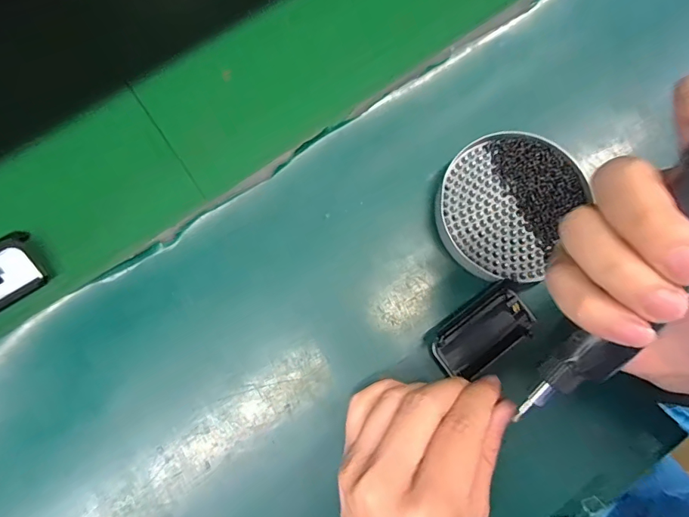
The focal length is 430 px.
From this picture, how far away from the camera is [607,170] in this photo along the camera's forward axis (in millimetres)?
178

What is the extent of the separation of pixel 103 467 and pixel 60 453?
30mm

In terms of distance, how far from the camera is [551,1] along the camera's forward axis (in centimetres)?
36.5

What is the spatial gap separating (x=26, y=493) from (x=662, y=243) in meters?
0.395

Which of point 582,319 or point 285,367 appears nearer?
point 582,319

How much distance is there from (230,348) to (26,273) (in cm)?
15.5

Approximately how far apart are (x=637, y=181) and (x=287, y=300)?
22.8 cm

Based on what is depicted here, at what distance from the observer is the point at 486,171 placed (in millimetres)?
331

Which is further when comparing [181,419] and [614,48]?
[614,48]

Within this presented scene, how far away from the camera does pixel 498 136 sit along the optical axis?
33.2 centimetres

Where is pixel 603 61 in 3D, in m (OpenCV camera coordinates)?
(0.229, -0.175, 0.379)

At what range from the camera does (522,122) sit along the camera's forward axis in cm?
36.4

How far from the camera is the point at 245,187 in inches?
13.00

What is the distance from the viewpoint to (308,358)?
312 mm

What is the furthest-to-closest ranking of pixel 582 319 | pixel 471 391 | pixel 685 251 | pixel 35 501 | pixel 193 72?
pixel 193 72
pixel 35 501
pixel 471 391
pixel 582 319
pixel 685 251

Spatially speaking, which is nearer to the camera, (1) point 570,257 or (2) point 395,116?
(1) point 570,257

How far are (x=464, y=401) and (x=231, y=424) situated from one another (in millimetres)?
167

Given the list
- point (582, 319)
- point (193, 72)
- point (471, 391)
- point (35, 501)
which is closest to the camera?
point (582, 319)

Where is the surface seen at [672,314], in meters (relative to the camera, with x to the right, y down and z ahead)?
(0.125, 0.021, 0.163)

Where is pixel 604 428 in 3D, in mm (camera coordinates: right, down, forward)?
(191, 124, 313)

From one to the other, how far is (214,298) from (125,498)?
0.147 metres

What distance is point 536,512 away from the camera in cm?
30.2

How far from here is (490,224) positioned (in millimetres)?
324
